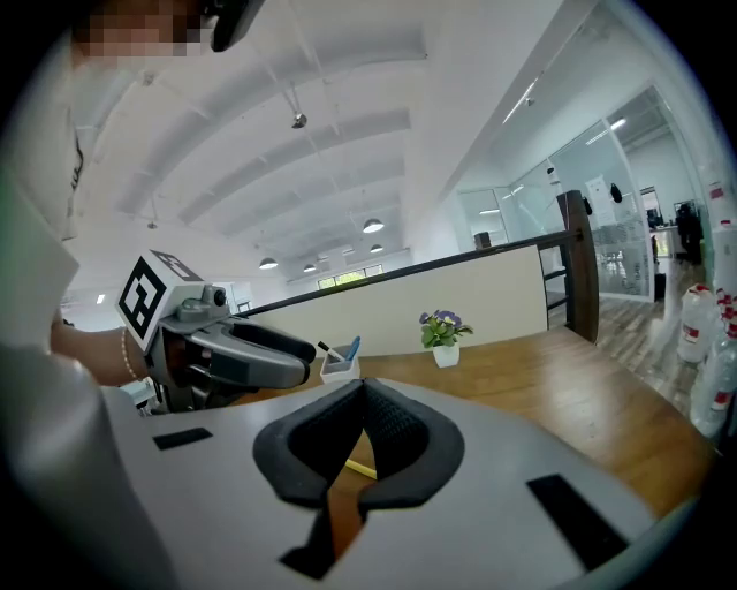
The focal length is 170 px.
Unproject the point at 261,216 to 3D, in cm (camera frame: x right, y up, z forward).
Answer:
(-271.6, 193.9, 389.5)

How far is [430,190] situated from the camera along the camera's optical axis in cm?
288.9

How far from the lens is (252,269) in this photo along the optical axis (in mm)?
4925

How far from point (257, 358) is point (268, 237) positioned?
5786mm

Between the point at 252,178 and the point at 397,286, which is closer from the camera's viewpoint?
the point at 397,286

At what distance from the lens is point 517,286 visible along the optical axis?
65.7 cm

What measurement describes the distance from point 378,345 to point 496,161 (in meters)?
4.304

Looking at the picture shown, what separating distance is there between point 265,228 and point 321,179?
225.2 centimetres

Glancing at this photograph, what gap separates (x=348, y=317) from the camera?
0.729 m

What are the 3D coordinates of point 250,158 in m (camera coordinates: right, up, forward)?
(-2.057, 2.341, 2.274)

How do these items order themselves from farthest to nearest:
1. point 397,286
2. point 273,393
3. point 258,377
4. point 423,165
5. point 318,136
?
point 423,165, point 318,136, point 397,286, point 273,393, point 258,377

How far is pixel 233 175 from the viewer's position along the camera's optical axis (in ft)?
8.026

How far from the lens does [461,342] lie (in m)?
0.684

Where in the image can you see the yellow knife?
(361, 470)

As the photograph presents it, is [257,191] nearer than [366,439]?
No

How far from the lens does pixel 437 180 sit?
2472 millimetres

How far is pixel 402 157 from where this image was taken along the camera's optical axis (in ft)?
10.621

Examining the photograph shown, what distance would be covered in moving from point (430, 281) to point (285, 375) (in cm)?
67.1
